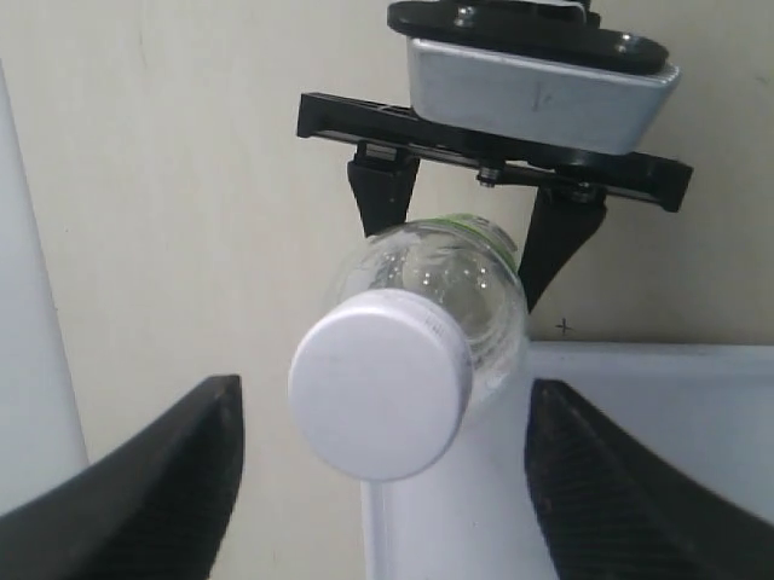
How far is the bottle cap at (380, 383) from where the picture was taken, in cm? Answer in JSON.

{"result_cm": 12.3}

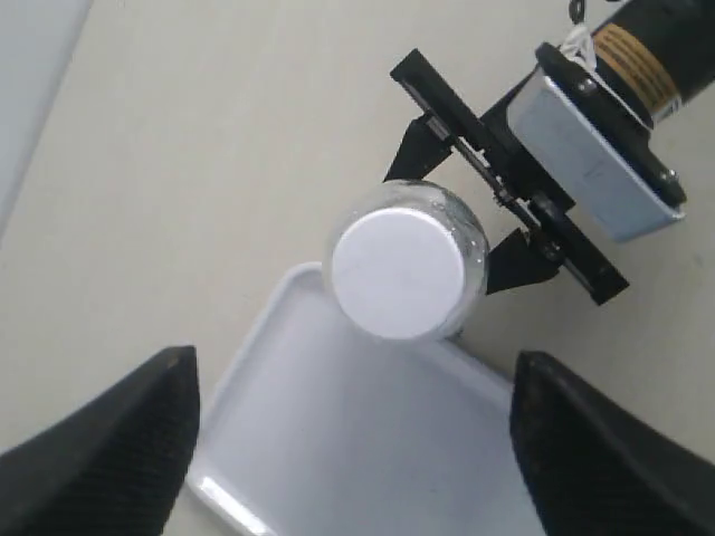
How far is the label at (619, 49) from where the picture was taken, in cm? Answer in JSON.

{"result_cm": 24.4}

